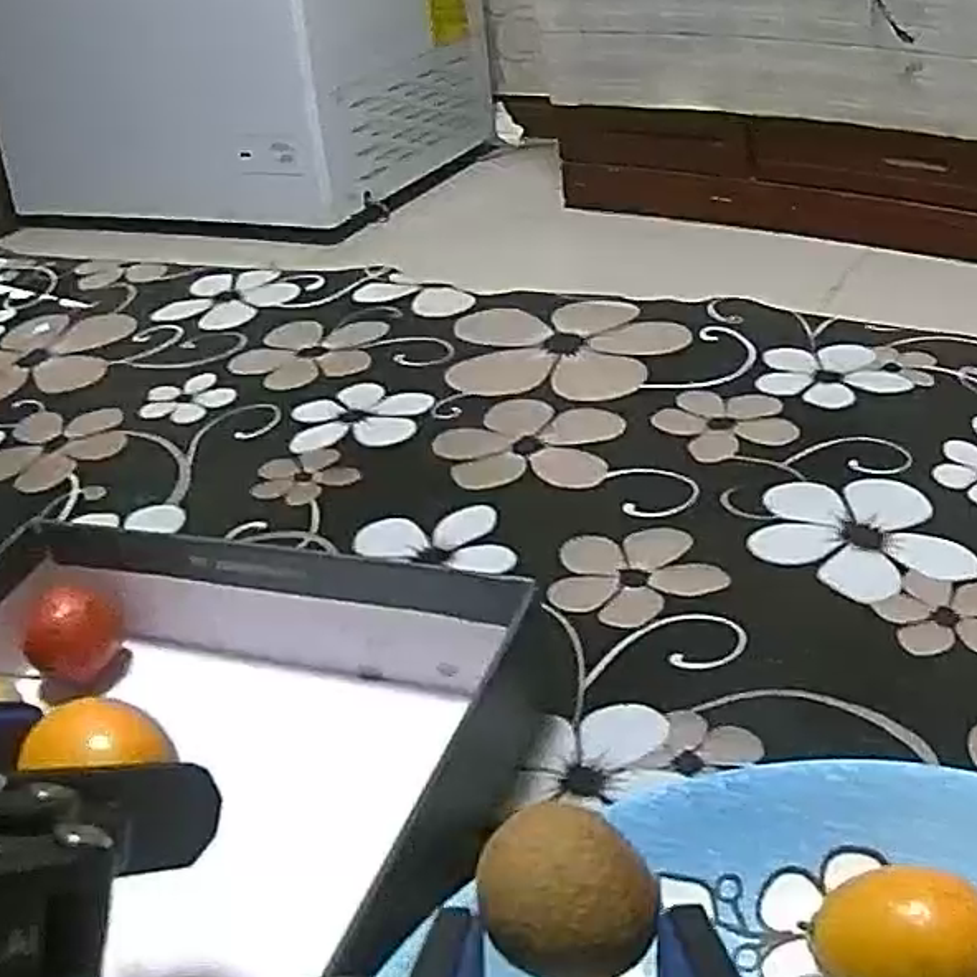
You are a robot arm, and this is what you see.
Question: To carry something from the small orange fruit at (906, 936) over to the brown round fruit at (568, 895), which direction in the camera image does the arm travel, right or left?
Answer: left

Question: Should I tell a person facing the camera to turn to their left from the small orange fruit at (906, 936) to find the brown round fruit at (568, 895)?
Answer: no

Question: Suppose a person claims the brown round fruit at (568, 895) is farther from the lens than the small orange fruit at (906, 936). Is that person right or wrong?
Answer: wrong

